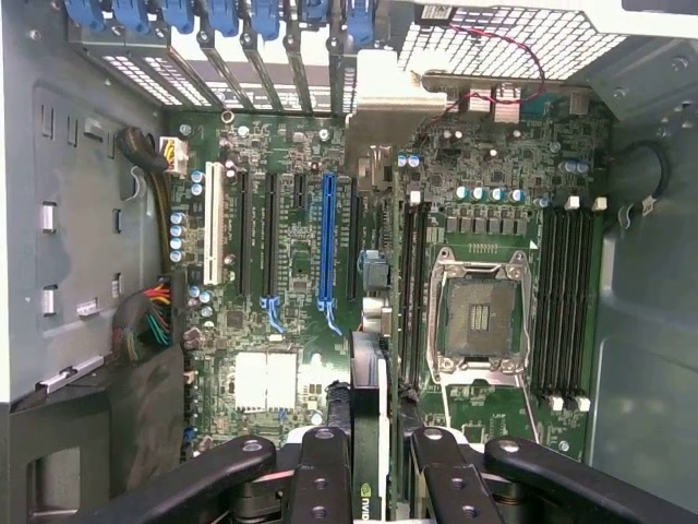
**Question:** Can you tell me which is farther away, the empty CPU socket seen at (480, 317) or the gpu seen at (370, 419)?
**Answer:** The empty CPU socket

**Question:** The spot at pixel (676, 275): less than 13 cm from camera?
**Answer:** No

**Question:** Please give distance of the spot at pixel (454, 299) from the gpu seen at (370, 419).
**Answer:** Roughly 20.7 cm

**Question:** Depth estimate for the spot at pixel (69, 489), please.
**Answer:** Roughly 19.3 cm

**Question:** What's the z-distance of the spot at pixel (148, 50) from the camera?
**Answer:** Roughly 20.5 cm

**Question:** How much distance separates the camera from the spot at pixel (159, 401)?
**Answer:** Roughly 25.9 cm

